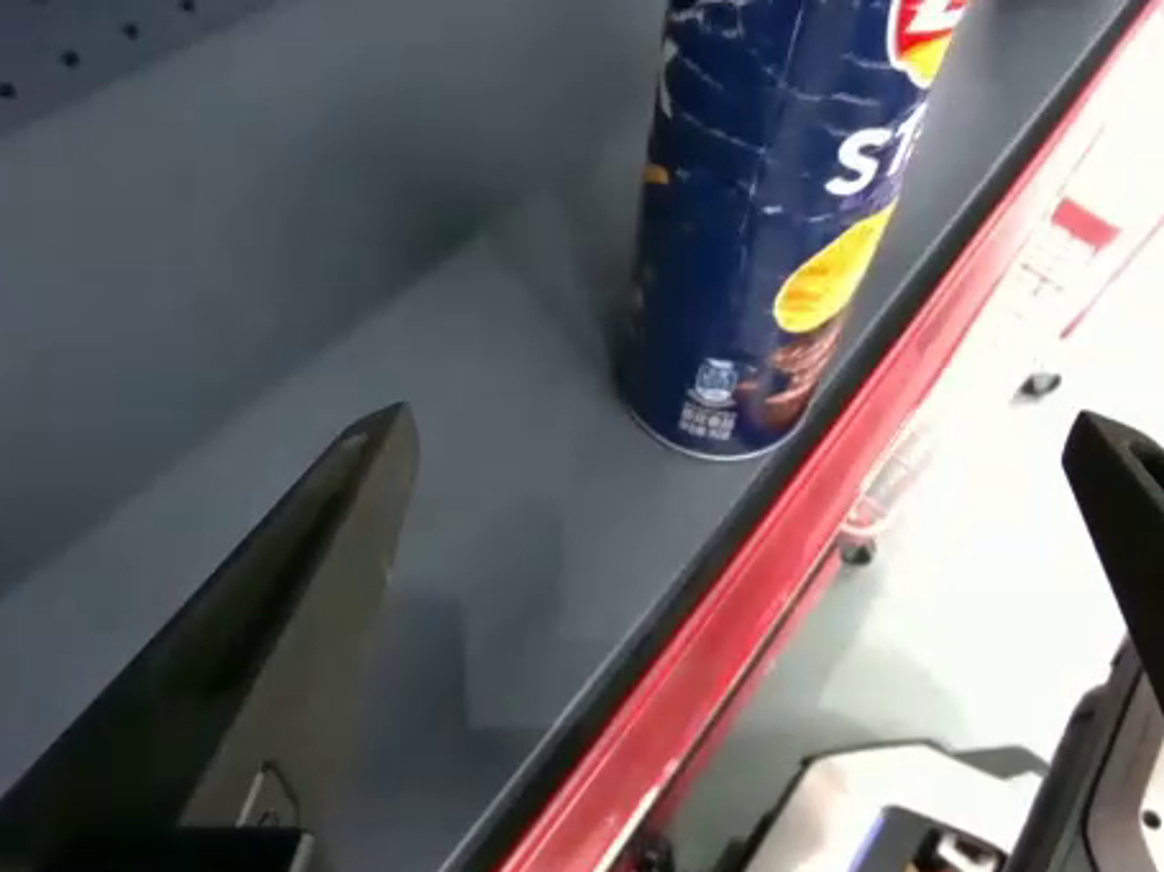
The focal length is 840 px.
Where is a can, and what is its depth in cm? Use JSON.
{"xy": [796, 77], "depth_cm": 16.2}
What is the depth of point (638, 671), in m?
0.234
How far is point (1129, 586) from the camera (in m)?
0.110
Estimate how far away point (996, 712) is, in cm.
123.9
